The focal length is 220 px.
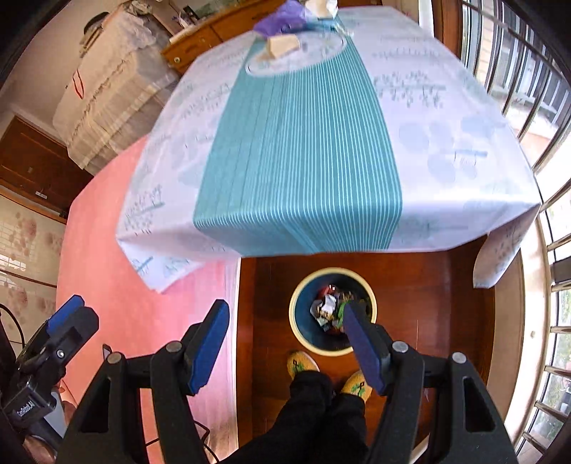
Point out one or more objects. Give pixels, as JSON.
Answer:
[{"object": "purple bag", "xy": [281, 18]}]

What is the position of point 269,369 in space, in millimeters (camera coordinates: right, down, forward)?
(-69, 524, 809)

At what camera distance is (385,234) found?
225 mm

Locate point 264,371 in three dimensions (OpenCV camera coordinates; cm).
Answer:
(-9.1, 53.4, 81.5)

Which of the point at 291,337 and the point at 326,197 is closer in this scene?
the point at 326,197

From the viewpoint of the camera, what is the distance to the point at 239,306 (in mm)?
649

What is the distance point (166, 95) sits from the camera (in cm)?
94.3

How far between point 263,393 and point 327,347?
1.496ft

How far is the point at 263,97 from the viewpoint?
0.872ft

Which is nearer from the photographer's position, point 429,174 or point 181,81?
point 429,174

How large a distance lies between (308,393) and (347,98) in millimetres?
751

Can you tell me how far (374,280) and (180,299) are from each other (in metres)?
0.651

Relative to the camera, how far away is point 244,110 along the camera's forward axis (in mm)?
271

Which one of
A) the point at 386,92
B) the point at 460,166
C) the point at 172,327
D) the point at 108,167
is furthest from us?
the point at 108,167

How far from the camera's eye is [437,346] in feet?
1.986

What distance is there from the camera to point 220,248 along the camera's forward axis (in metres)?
0.320

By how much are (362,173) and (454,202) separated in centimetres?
9.3

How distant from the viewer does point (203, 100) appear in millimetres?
334
